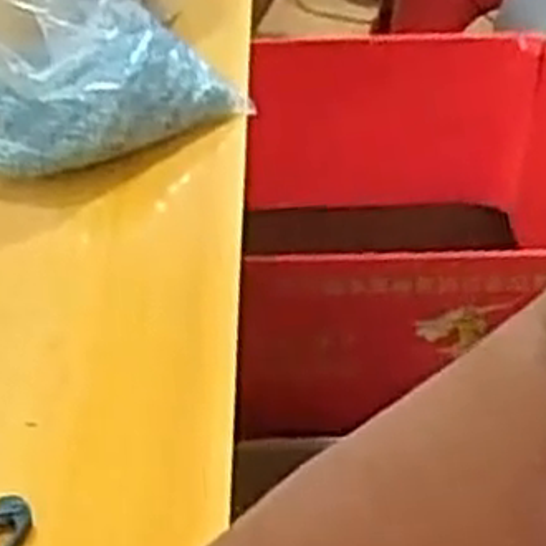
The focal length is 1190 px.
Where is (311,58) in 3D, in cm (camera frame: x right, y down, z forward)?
(3.6, -20.5, 115.9)

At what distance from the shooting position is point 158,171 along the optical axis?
70.0cm

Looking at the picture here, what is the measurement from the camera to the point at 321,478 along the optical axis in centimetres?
34.4

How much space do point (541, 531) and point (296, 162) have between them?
2.946 feet

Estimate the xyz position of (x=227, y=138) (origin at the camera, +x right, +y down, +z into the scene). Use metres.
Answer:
(-0.028, -0.081, 0.721)

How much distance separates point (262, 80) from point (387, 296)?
34.1 cm

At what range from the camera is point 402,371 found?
935 mm

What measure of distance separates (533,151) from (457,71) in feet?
0.414

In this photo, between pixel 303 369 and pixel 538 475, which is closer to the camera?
pixel 538 475

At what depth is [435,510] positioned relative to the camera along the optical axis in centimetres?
32.4

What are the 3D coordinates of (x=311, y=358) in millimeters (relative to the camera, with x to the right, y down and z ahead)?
(30, 66, 929)

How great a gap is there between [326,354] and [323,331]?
0.024m

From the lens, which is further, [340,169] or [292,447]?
[340,169]

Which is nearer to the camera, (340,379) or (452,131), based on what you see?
(340,379)

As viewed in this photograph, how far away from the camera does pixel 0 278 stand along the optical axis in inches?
24.74

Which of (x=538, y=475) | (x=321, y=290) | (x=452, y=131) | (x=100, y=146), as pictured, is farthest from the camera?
(x=452, y=131)

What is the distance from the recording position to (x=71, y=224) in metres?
0.664

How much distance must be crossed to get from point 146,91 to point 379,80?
0.530m

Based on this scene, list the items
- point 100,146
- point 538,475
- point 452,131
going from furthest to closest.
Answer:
point 452,131
point 100,146
point 538,475

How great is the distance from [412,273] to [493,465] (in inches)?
22.09

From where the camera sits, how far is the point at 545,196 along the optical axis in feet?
4.143

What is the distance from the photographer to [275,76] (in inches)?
45.32

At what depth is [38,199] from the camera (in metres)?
0.659
